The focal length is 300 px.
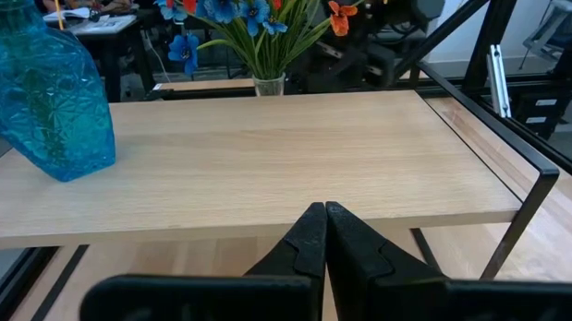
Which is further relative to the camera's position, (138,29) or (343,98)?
(138,29)

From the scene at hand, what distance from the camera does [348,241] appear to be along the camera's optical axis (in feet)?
0.24

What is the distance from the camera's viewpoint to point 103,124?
223mm

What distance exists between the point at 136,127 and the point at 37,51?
0.12 meters

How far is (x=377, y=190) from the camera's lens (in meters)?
0.21

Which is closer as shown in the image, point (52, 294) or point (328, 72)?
point (52, 294)

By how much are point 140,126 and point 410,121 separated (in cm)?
26.7

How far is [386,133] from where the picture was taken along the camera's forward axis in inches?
10.88

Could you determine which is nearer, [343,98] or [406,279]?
[406,279]

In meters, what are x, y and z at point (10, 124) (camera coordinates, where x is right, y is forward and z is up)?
(-0.174, 0.188, 0.022)

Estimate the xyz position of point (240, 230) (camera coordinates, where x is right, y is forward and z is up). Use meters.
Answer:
(-0.029, 0.191, -0.045)

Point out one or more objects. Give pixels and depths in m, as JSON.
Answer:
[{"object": "shelf plank", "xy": [265, 163], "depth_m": 0.242}, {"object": "blue vase", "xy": [46, 97], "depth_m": 0.192}]

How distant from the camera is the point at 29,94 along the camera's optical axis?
0.19 m

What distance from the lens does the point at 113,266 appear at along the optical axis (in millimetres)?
338

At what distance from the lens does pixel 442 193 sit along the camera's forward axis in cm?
20.7

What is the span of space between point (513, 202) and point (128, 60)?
8.617 feet

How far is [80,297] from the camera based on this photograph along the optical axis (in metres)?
0.31

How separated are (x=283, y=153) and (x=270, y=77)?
0.18 metres
